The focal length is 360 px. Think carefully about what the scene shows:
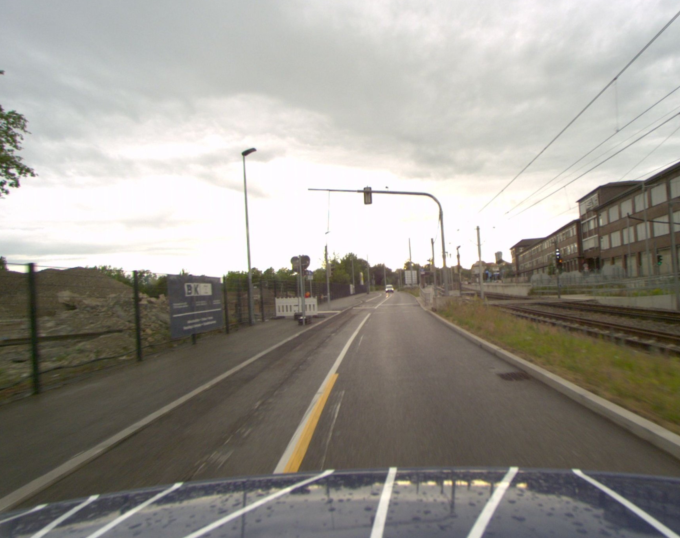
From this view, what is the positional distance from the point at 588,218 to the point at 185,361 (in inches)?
3221

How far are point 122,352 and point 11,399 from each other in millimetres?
3613

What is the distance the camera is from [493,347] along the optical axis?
8.15 metres

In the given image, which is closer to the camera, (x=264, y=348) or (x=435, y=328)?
(x=264, y=348)

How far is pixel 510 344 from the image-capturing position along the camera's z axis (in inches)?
312

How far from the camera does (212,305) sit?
12.8 m

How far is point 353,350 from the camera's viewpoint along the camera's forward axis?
374 inches

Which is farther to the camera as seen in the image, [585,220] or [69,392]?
[585,220]

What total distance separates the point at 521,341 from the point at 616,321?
26.8 feet

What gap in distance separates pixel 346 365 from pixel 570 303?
19.9 meters

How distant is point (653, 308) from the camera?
48.9ft

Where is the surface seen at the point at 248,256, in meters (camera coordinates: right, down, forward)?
(-4.03, -0.52, 17.34)

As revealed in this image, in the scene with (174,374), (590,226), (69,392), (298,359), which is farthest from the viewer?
(590,226)

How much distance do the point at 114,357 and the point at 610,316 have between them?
1777 cm

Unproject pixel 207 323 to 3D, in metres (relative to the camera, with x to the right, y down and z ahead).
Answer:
(-4.12, 1.79, 12.19)

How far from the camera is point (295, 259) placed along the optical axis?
15769 millimetres

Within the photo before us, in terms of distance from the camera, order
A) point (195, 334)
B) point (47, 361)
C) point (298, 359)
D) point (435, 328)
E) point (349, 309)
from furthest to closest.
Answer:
point (349, 309) → point (435, 328) → point (195, 334) → point (47, 361) → point (298, 359)

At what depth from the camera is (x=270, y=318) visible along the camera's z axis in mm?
19500

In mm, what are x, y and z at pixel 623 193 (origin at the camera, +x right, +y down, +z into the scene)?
(53289, -14214, 60563)

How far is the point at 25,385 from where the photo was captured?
25.4 feet

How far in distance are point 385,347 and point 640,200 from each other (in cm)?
6050

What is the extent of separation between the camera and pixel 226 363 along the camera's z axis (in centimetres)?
864

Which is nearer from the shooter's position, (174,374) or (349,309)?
(174,374)
